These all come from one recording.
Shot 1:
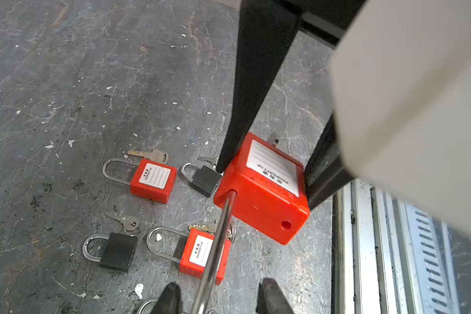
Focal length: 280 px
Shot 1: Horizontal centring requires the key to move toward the right.
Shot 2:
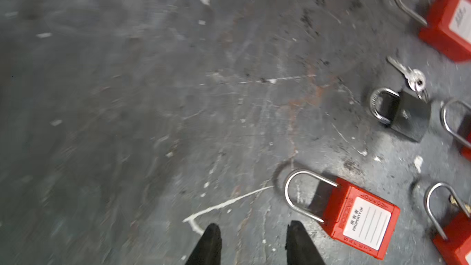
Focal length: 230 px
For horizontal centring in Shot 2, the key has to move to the left.
